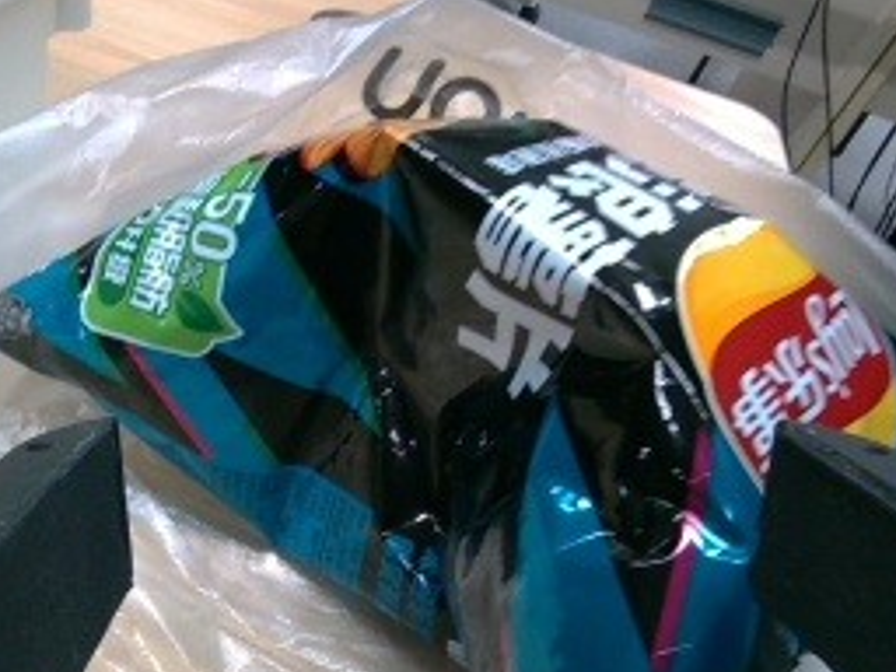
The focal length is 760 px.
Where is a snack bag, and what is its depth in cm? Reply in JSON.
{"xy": [463, 344], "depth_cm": 14.4}
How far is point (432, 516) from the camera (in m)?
0.163
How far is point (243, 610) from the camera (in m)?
0.179
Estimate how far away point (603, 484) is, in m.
0.116
